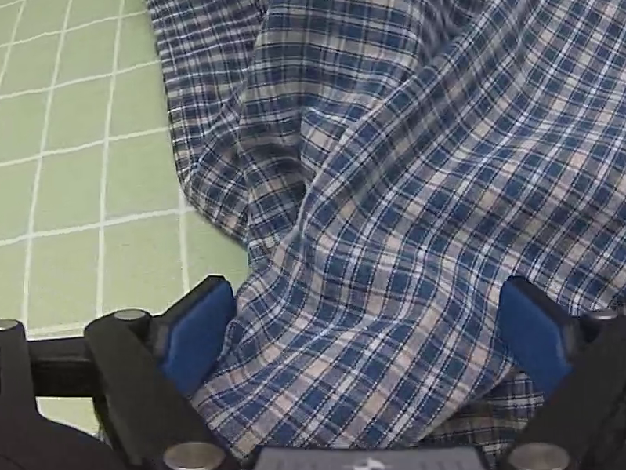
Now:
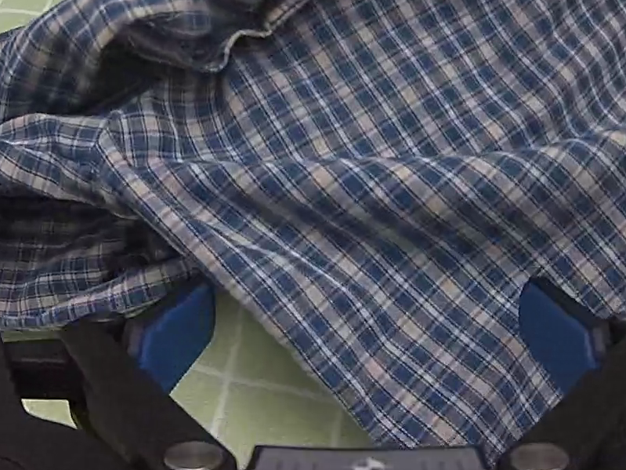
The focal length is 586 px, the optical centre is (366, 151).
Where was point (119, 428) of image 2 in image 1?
on the gripper
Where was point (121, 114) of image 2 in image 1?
hidden
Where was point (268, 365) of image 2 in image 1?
out of view
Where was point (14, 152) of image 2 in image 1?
out of view
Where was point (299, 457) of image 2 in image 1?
on the gripper
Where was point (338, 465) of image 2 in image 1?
on the gripper
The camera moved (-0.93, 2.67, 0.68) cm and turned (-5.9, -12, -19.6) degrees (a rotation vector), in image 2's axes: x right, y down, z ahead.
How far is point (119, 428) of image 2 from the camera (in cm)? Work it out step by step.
Same point in image 1: it moves with the camera, so can't triangulate
Estimated depth ≈ 6.5 cm
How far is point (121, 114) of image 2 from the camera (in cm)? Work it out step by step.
Same point in image 1: hidden, so can't triangulate
Estimated depth ≈ 16.0 cm
